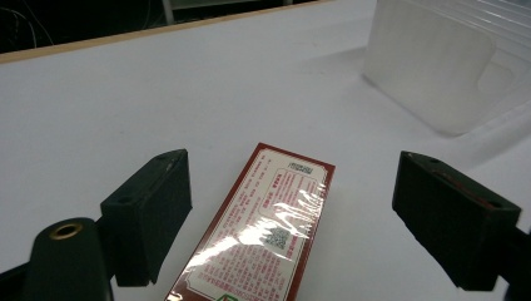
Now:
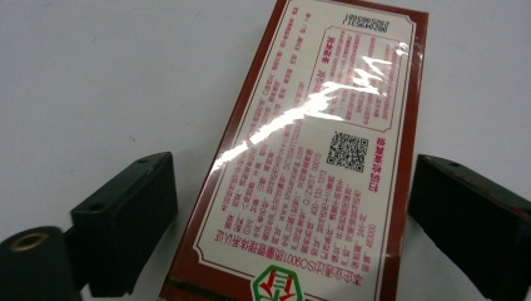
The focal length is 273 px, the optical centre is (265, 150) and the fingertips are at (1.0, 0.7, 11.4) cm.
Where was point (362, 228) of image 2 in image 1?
[278, 279]
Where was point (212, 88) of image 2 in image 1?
[210, 193]
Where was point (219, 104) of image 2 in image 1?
[213, 203]
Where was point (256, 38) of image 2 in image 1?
[239, 168]
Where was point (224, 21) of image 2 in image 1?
[224, 154]
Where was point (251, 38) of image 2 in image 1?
[238, 166]
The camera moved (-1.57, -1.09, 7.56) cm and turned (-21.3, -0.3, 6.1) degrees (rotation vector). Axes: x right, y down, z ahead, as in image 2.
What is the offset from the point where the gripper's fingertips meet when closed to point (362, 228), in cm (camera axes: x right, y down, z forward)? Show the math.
In image 1: (278, 279)
Lens distortion: small
With the camera's turn undone = (278, 279) rotated by (21.3, 0.3, -6.1) degrees = (285, 167)
Shift in x = 285 − 362 = -77 px
Pixels from centre = 285 − 265 = 20 px
Depth = (focal length × move right − pixels from centre × move ahead) / shift = (273 × (-1.57) − 20 × 7.56) / (-77) = (-428.61 − 151.2) / (-77) = -579.81 / (-77) = 7.5 cm
Right of the camera = (x − centre x) × depth / focal length = (362 − 265) × 7.5 / 273 = 2.7 cm
Down from the camera = (y − centre y) × depth / focal length = (228 − 150) × 7.5 / 273 = 2.1 cm
From the fingertips = (right, down, depth) − fingertips = (2.7, 2.1, 7.5) − (1.0, 0.7, 11.4) = (1.7, 1.4, -3.9) cm
Between the fingers? maybe
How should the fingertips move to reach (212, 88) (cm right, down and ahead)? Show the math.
In image 1: (210, 193)
Lens distortion: small
With the camera's turn undone = (210, 193) rotated by (21.3, 0.3, -6.1) degrees = (211, 96)
Shift in y = 96 − 88 = 8 px, too small to triangulate
Depth by eye ≈ 12.4 cm
Right of the camera = (x − centre x) × depth / focal length = (212 − 265) × 12.4 / 273 = -2.4 cm
Down from the camera = (y − centre y) × depth / focal length = (88 − 150) × 12.4 / 273 = -2.8 cm
From the fingertips = (right, down, depth) − fingertips = (-2.4, -2.8, 12.4) − (1.0, 0.7, 11.4) = (-3.4, -3.5, 1.0) cm
Between the fingers? no
